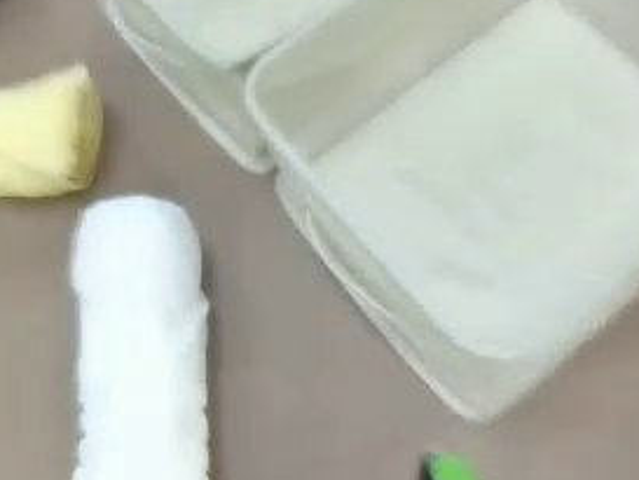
Q: What depth would a depth sensor at the camera report for the spot at (499, 211)?
A: 575 mm
Q: What depth would a depth sensor at the camera report for the white roll at (141, 371)?
A: 484 mm
Q: What depth would a depth sensor at the camera report for the spot at (520, 256)?
A: 564 mm
Q: What depth would a depth sensor at the camera report for the spot at (324, 232)?
A: 524 mm
Q: What depth would a depth sensor at the camera report for the spot at (539, 429)?
A: 525 mm
Q: What depth would a depth sensor at the camera report for the spot at (466, 225)?
A: 573 mm
